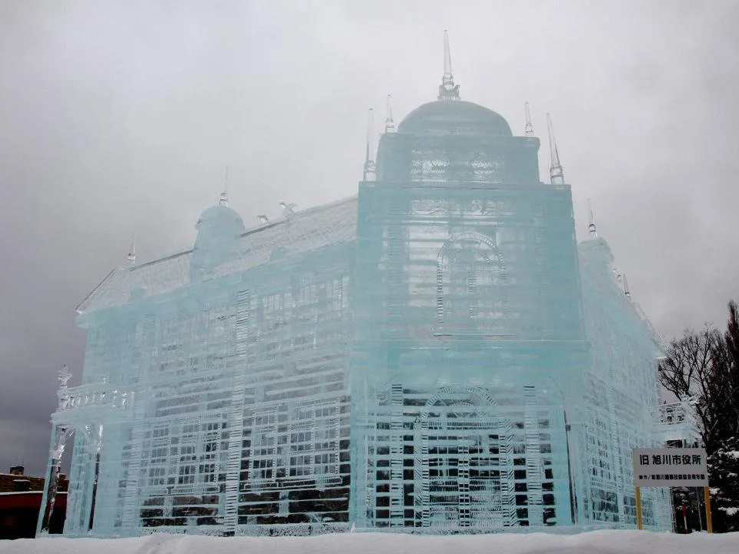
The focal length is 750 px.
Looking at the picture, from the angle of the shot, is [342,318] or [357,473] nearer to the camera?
[357,473]

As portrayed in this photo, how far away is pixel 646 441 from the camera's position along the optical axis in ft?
96.0

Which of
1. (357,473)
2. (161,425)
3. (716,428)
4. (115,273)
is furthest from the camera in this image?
(716,428)

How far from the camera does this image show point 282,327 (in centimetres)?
2388

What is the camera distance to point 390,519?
59.9 feet

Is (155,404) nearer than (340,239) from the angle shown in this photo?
No

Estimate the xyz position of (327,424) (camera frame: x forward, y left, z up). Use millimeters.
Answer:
(21703, 1219, -4286)

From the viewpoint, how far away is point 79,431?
28895 mm

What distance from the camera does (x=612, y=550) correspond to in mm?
10586

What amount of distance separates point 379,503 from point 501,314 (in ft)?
19.2

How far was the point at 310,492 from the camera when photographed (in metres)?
21.3

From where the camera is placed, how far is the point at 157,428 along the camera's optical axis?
26.5 metres

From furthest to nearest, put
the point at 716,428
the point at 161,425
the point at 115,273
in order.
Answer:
1. the point at 716,428
2. the point at 115,273
3. the point at 161,425

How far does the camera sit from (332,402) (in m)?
21.8

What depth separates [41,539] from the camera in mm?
13278

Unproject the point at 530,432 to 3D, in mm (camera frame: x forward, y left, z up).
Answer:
(19001, -4098, -3980)

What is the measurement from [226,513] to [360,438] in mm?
6752

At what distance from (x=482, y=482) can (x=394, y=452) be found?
232 centimetres

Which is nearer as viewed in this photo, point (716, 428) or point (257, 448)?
point (257, 448)

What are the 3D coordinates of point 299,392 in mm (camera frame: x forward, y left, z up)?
(22650, 2112, -3514)

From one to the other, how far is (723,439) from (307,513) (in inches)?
1016

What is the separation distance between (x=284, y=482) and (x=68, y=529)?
1107cm

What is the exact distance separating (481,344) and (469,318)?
933mm
